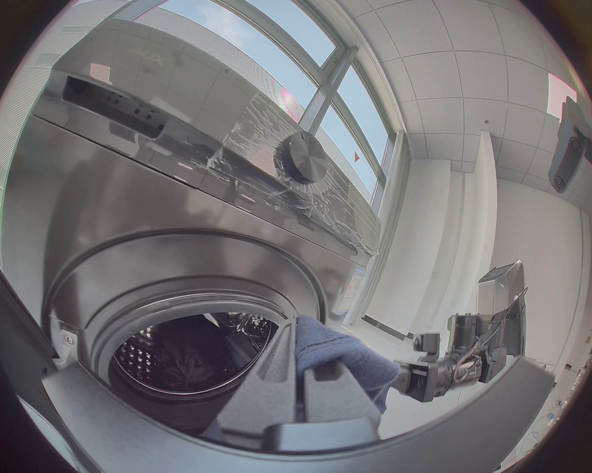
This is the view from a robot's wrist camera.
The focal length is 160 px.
Checking pixel (421, 292) against pixel (338, 254), the one with less depth is pixel (338, 254).
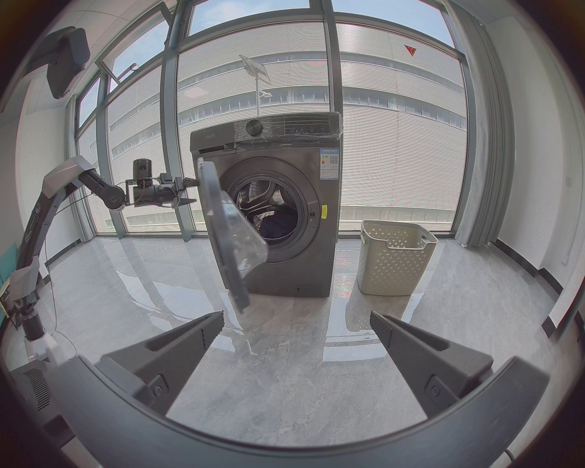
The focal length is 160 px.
Checking pixel (276, 278) against pixel (182, 219), the one with less depth is pixel (276, 278).
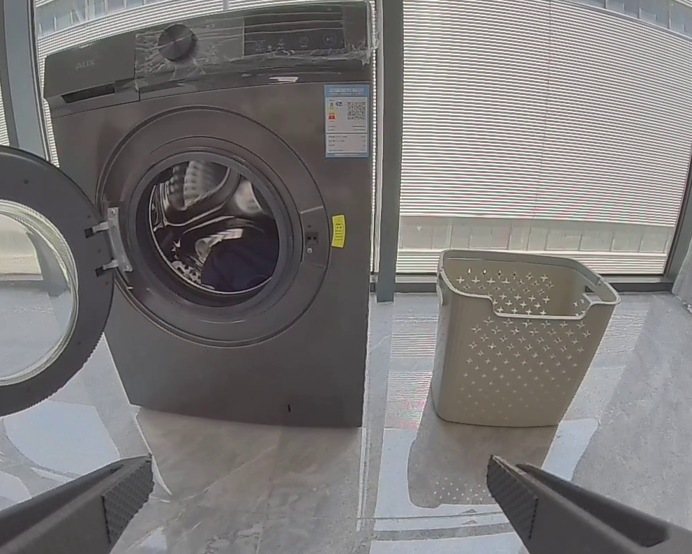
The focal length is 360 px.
Checking pixel (176, 82) against the basket located at (517, 335), the one with less depth is pixel (176, 82).
